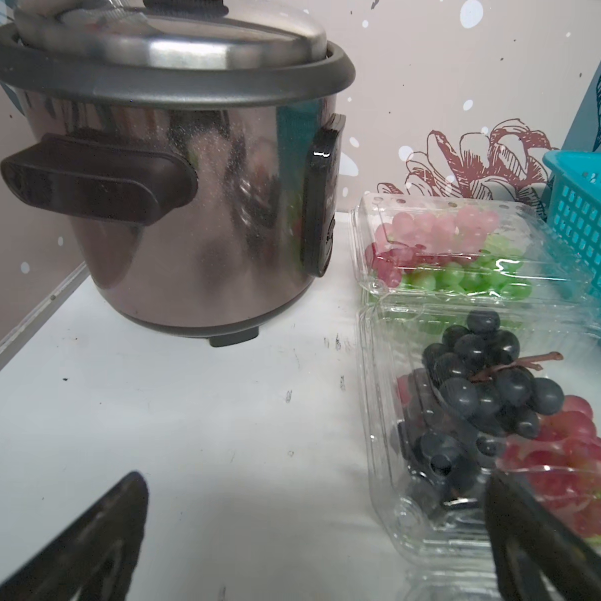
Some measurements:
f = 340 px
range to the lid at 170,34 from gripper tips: 17.3 cm
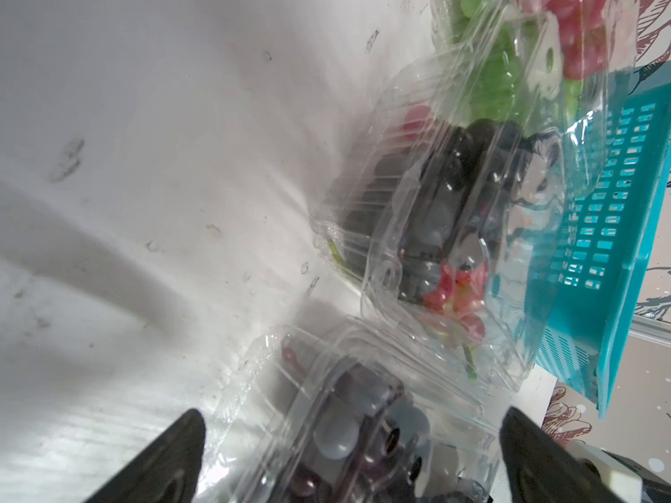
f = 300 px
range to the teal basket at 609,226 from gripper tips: 25.3 cm
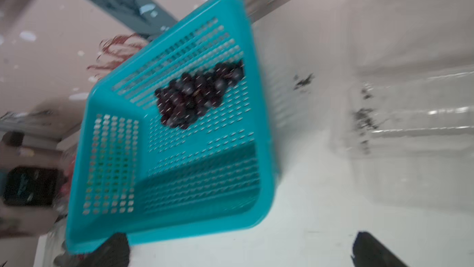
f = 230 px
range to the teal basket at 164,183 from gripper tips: 34.5 cm
